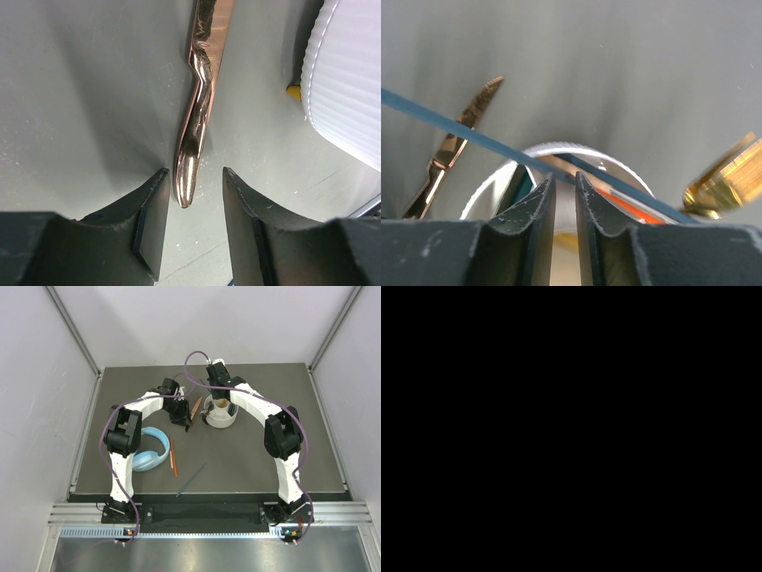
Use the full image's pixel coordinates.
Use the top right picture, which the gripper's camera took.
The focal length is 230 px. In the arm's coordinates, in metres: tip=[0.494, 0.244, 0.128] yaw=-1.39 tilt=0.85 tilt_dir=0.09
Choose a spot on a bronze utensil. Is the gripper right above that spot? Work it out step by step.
Bronze utensil: at (447, 155)
Spot straight below the gripper: (557, 161)
Error right in the picture ≈ -0.112 m
Error up in the picture ≈ 0.006 m
Picture right, in the arm's axes = (cos(yaw), sin(yaw)) = (cos(-1.39), sin(-1.39)) = (0.180, -0.984)
Picture up, in the arm's axes = (-sin(yaw), cos(yaw)) = (0.984, 0.180)
Move = error right × picture right + error up × picture up = -0.112 × (0.180, -0.984) + 0.006 × (0.984, 0.180) = (-0.014, 0.111) m
Target = tip + move = (0.494, 0.244) + (-0.014, 0.111) = (0.480, 0.355) m
Length of the move = √((-0.014)² + 0.111²) = 0.112 m
Lined up (within 0.02 m)? 0.112 ≥ 0.02, so no
